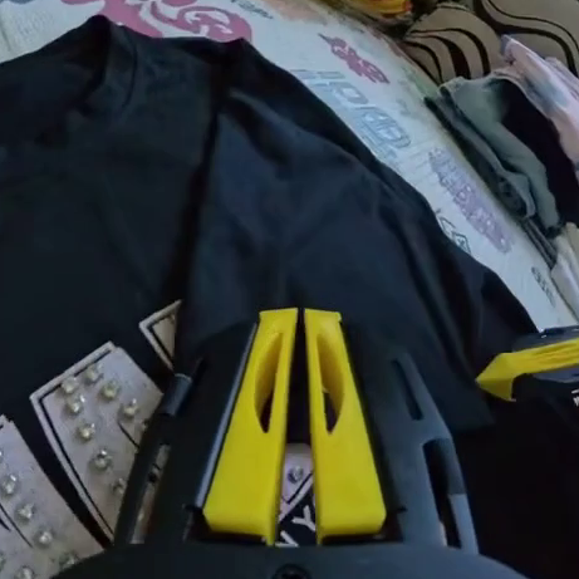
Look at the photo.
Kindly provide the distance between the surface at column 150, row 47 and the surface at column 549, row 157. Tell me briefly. Close to 55.0 cm.
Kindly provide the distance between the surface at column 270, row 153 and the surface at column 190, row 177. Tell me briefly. Close to 5.6 cm.
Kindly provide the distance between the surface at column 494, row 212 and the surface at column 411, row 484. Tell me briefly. Close to 45.5 cm.
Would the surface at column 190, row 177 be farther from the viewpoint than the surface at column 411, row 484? yes
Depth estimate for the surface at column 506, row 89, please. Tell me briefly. I'd estimate 45.3 cm.
